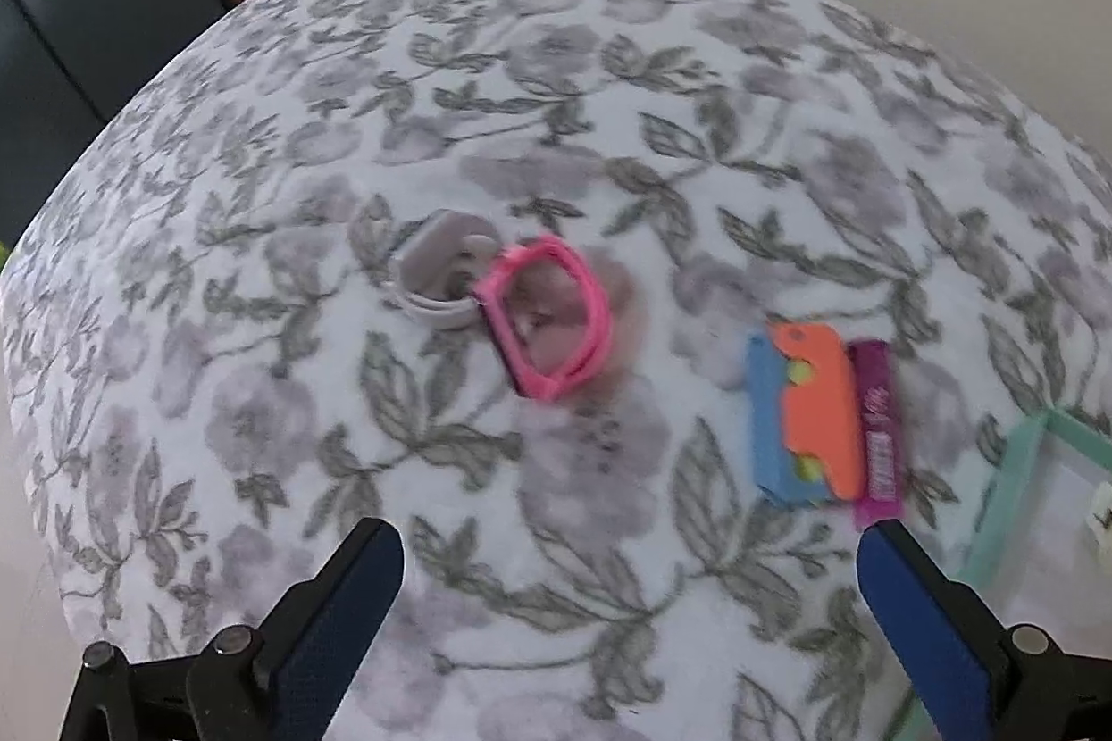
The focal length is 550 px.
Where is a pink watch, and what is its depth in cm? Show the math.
Position in the image: (581, 364)
Edges: (514, 245), (581, 384)
Apparent size = sqrt((581 - 514)^2 + (384 - 245)^2) = 154 px
Physical size ≈ 6.3 cm
Distance from the camera = focal length * physical size / apparent size = 550 * 6.3 / 154 = 22.5 cm
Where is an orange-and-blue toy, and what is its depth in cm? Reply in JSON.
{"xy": [799, 372], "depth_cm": 20.3}
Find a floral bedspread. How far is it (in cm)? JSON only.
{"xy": [626, 683], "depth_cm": 17.8}
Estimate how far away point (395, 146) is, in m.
0.292
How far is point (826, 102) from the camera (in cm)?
28.7
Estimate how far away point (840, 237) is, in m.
0.248
